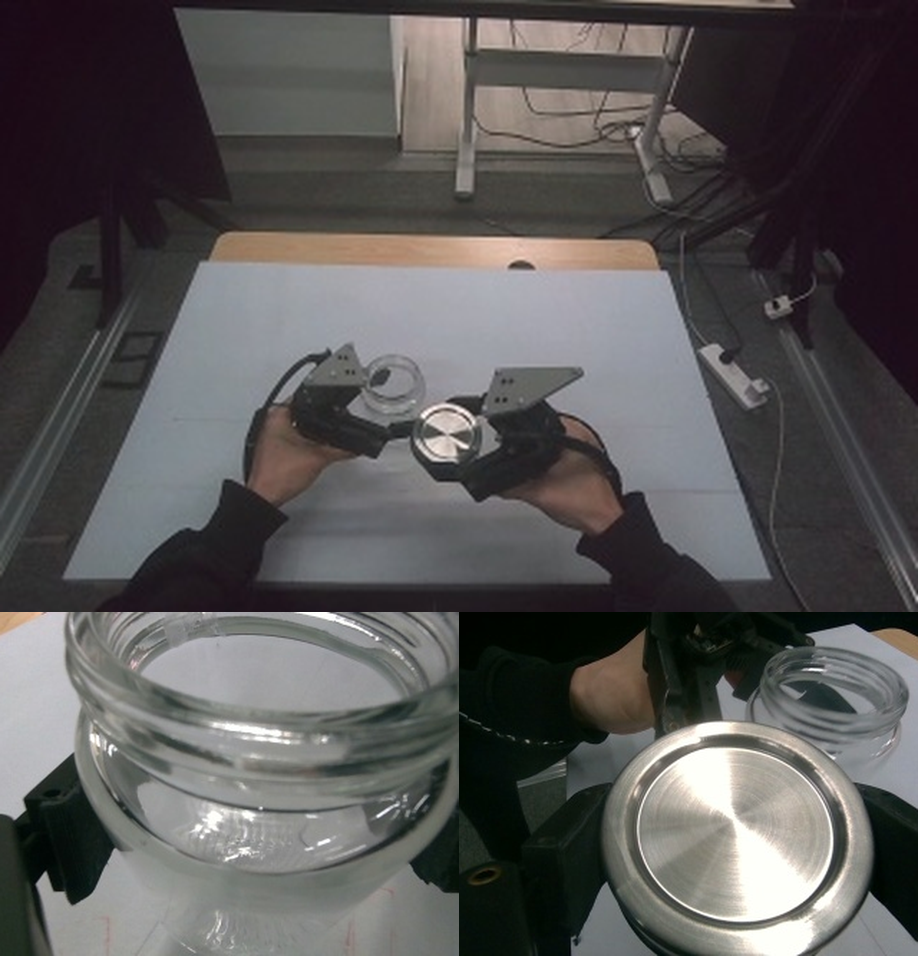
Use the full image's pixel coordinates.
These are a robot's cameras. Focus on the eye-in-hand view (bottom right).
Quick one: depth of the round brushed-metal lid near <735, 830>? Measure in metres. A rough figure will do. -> 0.07 m.
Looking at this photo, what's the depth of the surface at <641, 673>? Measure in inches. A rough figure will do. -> 8 in.
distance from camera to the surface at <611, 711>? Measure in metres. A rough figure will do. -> 0.22 m.
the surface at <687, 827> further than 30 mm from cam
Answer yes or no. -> Yes.
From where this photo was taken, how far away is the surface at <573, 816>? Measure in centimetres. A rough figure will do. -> 7 cm.
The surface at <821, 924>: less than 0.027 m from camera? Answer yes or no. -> No.
